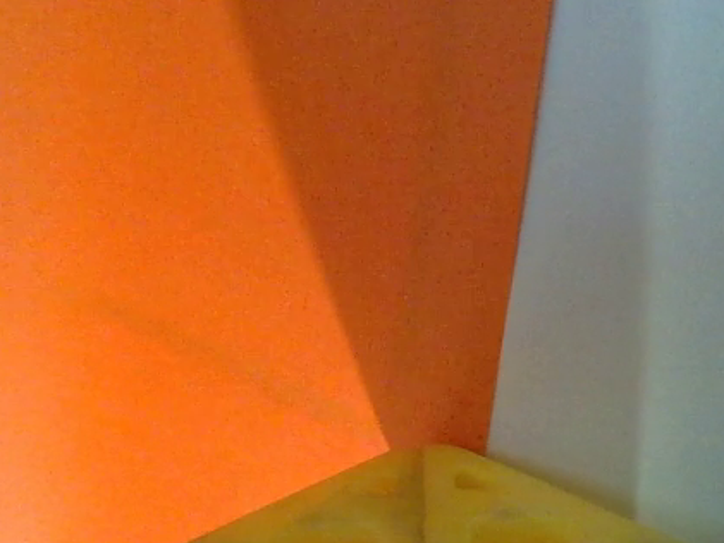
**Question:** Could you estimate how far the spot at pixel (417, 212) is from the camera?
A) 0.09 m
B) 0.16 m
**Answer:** A

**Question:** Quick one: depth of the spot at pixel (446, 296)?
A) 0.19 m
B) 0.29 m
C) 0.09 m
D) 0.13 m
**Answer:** C

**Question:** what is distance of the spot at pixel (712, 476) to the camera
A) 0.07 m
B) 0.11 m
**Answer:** A

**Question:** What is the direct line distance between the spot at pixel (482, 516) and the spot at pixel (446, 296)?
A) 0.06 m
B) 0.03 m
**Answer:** B

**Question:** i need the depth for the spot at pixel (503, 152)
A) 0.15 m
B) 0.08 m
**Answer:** B

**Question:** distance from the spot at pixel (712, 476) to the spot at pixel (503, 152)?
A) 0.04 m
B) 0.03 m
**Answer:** A

